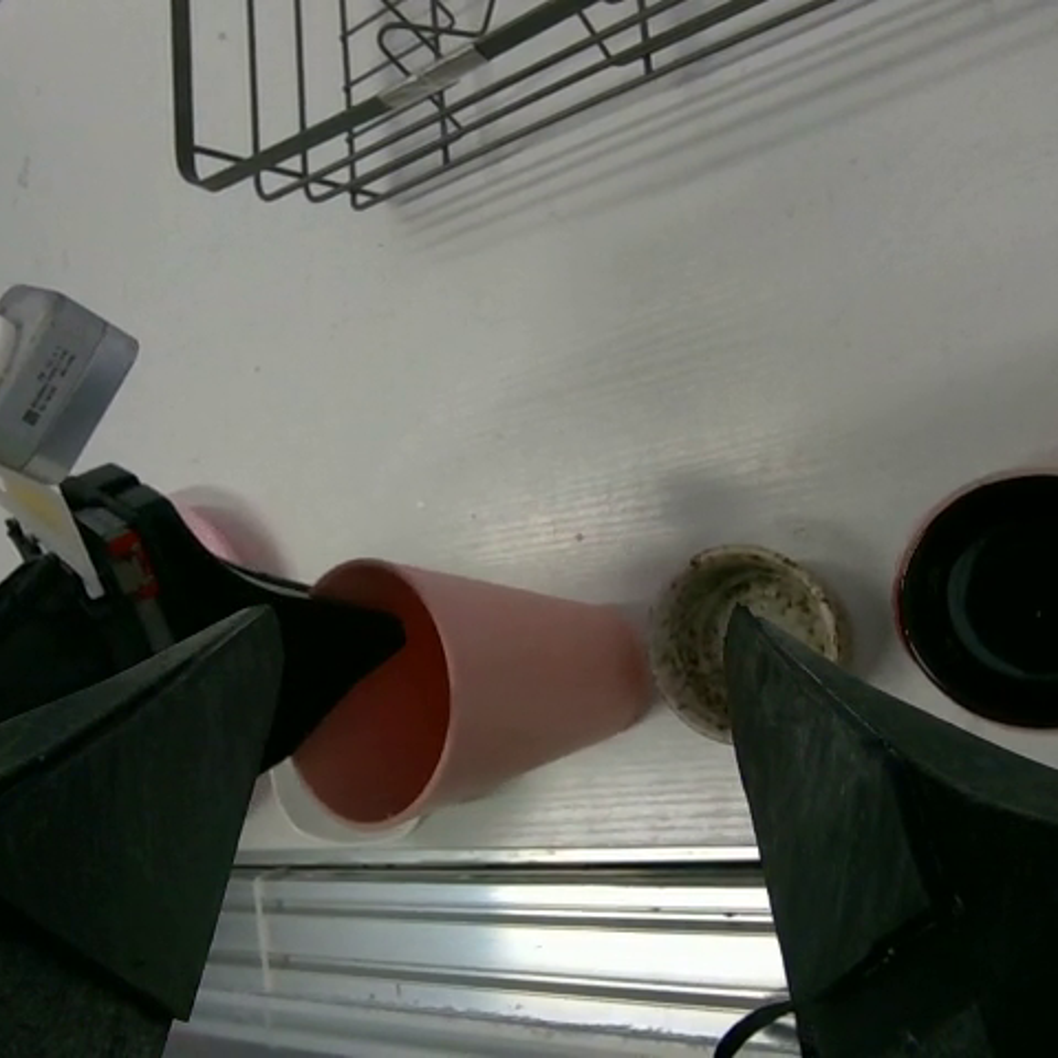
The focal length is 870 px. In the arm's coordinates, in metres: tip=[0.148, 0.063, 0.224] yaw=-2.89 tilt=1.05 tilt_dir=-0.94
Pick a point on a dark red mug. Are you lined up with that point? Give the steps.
Dark red mug: pixel (1045, 591)
Spot straight below the gripper: (832, 601)
Offset right in the image ~ 0.072 m
Offset up in the image ~ 0.005 m
Image right, in the arm's axes = (cos(yaw), sin(yaw)) = (cos(-2.89), sin(-2.89)) = (-0.969, -0.249)
Image up, in the arm's axes = (-sin(yaw), cos(yaw)) = (0.249, -0.969)
Move = offset right * image right + offset up * image up = 0.072 * (-0.969, -0.249) + 0.005 * (0.249, -0.969) = (-0.069, -0.023) m
New position = tip + move = (0.148, 0.063) + (-0.069, -0.023) = (0.079, 0.040) m
Distance to move = sqrt((-0.069)**2 + (-0.023)**2) = 0.073 m
Lined up (within 0.02 m)? 0.073 >= 0.02, so no
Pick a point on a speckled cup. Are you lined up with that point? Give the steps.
Speckled cup: pixel (695, 631)
Spot straight below the gripper: (832, 601)
Offset right in the image ~ -0.051 m
Offset up in the image ~ -0.012 m
Image right, in the arm's axes = (cos(yaw), sin(yaw)) = (cos(-2.89), sin(-2.89)) = (-0.969, -0.249)
Image up, in the arm's axes = (-sin(yaw), cos(yaw)) = (0.249, -0.969)
Move = offset right * image right + offset up * image up = -0.051 * (-0.969, -0.249) + (-0.012) * (0.249, -0.969) = (0.046, 0.024) m
New position = tip + move = (0.148, 0.063) + (0.046, 0.024) = (0.194, 0.087) m
Distance to move = sqrt(0.046**2 + 0.024**2) = 0.052 m
Lined up (within 0.02 m)? 0.052 >= 0.02, so no
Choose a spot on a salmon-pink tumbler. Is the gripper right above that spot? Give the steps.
Salmon-pink tumbler: pixel (501, 673)
Spot straight below the gripper: (832, 601)
Offset right in the image ~ -0.075 m
Offset up in the image ~ -0.021 m
Image right, in the arm's axes = (cos(yaw), sin(yaw)) = (cos(-2.89), sin(-2.89)) = (-0.969, -0.249)
Image up, in the arm's axes = (-sin(yaw), cos(yaw)) = (0.249, -0.969)
Move = offset right * image right + offset up * image up = -0.075 * (-0.969, -0.249) + (-0.021) * (0.249, -0.969) = (0.067, 0.039) m
New position = tip + move = (0.148, 0.063) + (0.067, 0.039) = (0.215, 0.102) m
Distance to move = sqrt(0.067**2 + 0.039**2) = 0.078 m
Lined up (within 0.02 m)? 0.078 >= 0.02, so no
